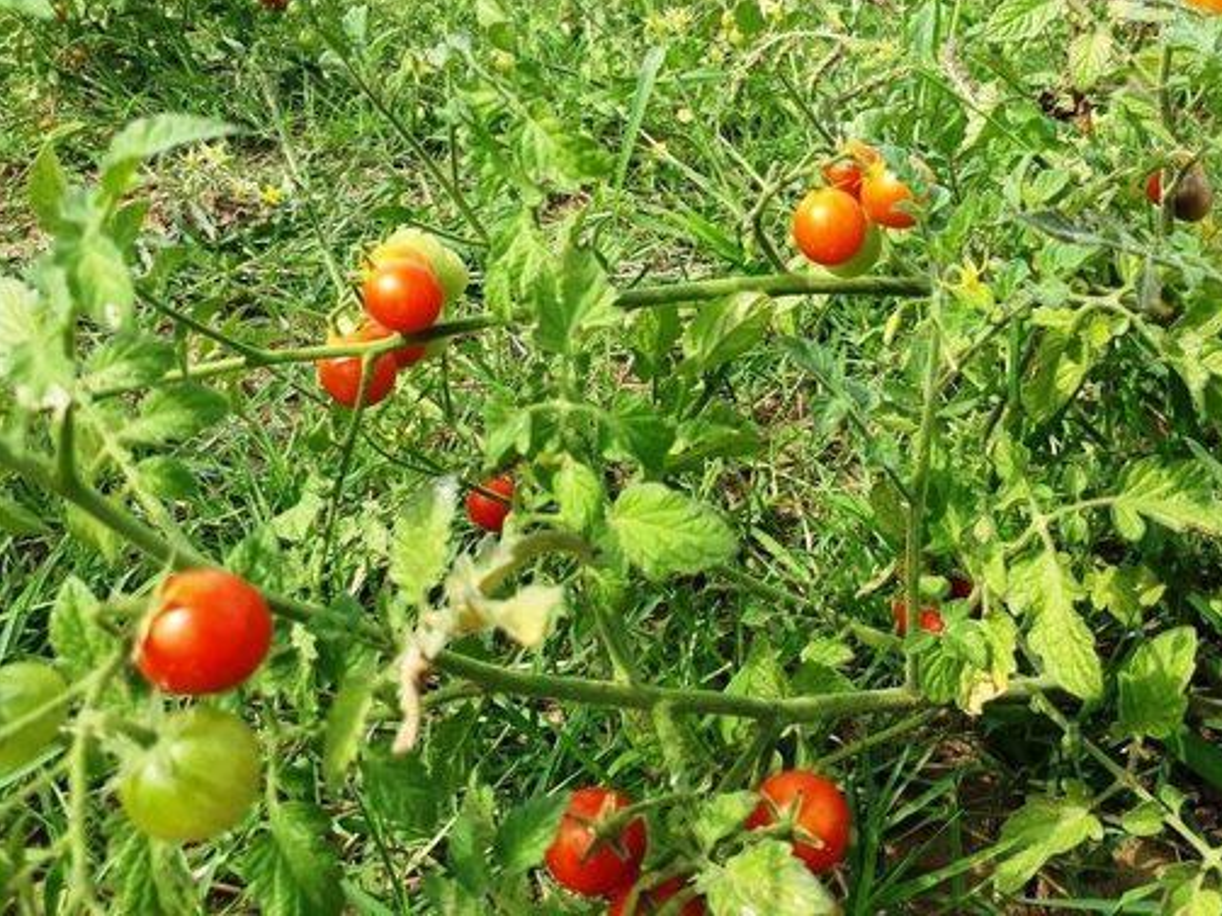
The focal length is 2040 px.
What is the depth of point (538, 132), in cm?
50.0
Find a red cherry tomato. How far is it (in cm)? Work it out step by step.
Pixel: (205, 632)
Endpoints: (142, 674), (261, 596)
Size in the image = √((261 - 142)² + (674 - 596)²) = 142 px
Actual size ≈ 2.6 cm
Distance = focal length · actual size / size in the image = 2040 · 2.6 / 142 = 37.4 cm
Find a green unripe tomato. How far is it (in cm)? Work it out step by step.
Pixel: (193, 776)
Endpoints: (132, 822), (251, 732)
Size in the image = √((251 - 132)² + (822 - 732)²) = 149 px
Actual size ≈ 2.7 cm
Distance = focal length · actual size / size in the image = 2040 · 2.7 / 149 = 37.0 cm
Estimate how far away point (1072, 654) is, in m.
0.48
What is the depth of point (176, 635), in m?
0.37
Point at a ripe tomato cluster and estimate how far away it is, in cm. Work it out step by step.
Pixel: (625, 841)
Endpoints: (545, 863), (851, 815)
Size in the image = √((851 - 545)² + (863 - 815)²) = 310 px
Actual size ≈ 7.1 cm
Distance = focal length · actual size / size in the image = 2040 · 7.1 / 310 = 46.7 cm
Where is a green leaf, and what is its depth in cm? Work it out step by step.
Pixel: (1055, 625)
Endpoints: (1028, 560), (1087, 698)
Size in the image = √((1087 - 1028)² + (698 - 560)²) = 150 px
Actual size ≈ 3.6 cm
Distance = focal length · actual size / size in the image = 2040 · 3.6 / 150 = 49.0 cm
